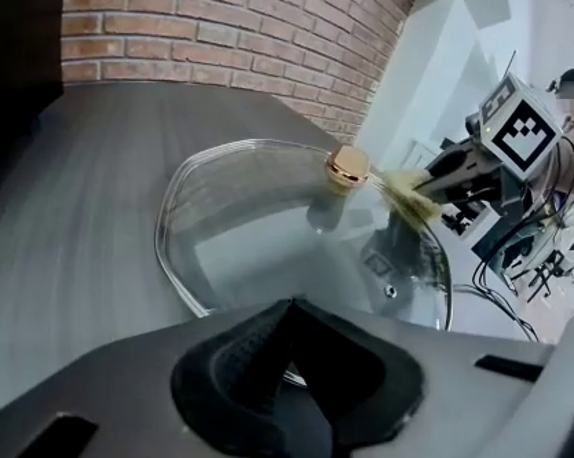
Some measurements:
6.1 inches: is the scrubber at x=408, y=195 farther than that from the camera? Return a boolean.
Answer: true
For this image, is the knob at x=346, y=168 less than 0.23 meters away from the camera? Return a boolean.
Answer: true
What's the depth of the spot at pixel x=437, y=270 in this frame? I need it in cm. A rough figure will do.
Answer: around 20 centimeters
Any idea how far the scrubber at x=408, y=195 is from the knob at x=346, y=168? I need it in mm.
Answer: around 157 millimeters
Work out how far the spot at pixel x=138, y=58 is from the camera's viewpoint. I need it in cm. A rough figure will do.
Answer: around 35 centimeters
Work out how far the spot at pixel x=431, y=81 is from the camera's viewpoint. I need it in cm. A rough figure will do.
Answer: around 69 centimeters
